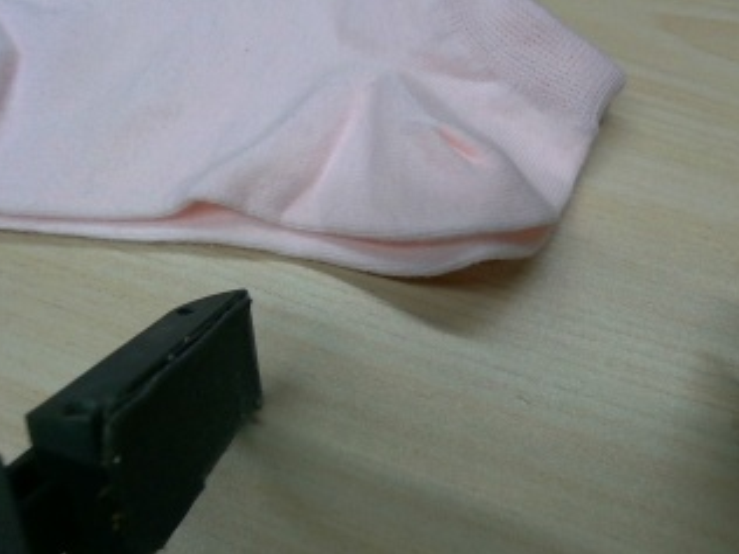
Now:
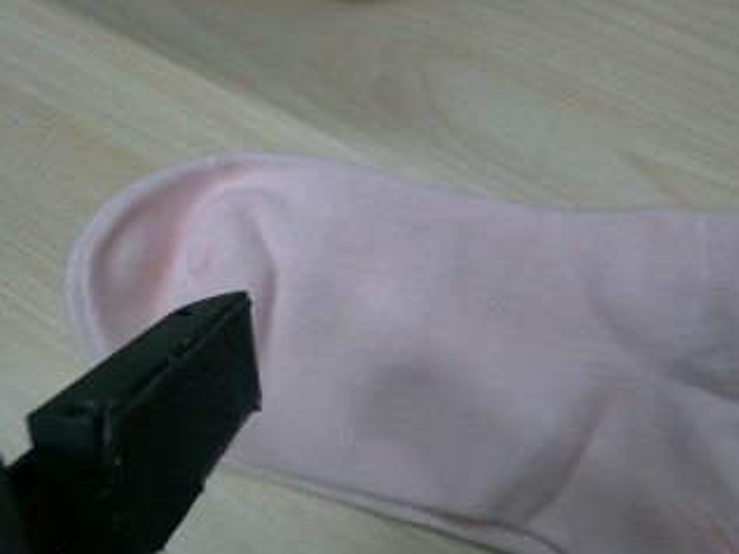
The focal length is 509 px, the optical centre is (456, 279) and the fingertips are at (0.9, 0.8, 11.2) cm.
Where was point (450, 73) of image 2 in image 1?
out of view
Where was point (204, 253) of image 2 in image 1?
out of view
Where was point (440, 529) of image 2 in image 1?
[188, 239]
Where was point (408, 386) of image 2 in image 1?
[158, 122]
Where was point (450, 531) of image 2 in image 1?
[197, 238]
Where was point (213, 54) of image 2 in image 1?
out of view
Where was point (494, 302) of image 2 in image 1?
[248, 52]
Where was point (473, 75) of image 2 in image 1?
out of view
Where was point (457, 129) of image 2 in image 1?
out of view
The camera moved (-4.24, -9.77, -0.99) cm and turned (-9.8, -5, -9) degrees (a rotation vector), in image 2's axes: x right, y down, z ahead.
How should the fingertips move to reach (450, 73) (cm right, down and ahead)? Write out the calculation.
In image 1: out of view, so can't triangulate
Estimated depth ≈ 15.8 cm
Right of the camera = (x - centre x) · depth / focal length = (450 - 456) · 15.8 / 509 = -0.2 cm
Down from the camera = (y - centre y) · depth / focal length = (73 - 279) · 15.8 / 509 = -6.4 cm
From the fingertips = (right, down, depth) - fingertips = (-0.2, -6.4, 15.8) - (0.9, 0.8, 11.2) = (-1.1, -7.2, 4.6) cm
Between the fingers? no
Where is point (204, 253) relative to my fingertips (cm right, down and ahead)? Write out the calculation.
In image 1: out of view, so can't triangulate
Estimated depth ≈ 14.3 cm
Right of the camera = (x - centre x) · depth / focal length = (204 - 456) · 14.3 / 509 = -7.1 cm
Down from the camera = (y - centre y) · depth / focal length = (253 - 279) · 14.3 / 509 = -0.7 cm
From the fingertips = (right, down, depth) - fingertips = (-7.1, -0.7, 14.3) - (0.9, 0.8, 11.2) = (-8.0, -1.5, 3.1) cm
Between the fingers? no
